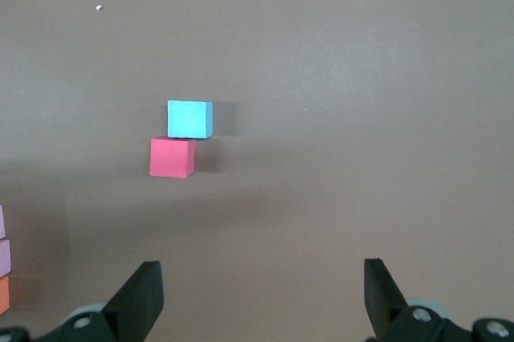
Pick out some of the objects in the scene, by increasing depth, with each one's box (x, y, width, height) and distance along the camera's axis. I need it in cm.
- light blue cube: [167, 100, 46, 39], 54.6 cm
- pink cube: [149, 136, 47, 42], 55.1 cm

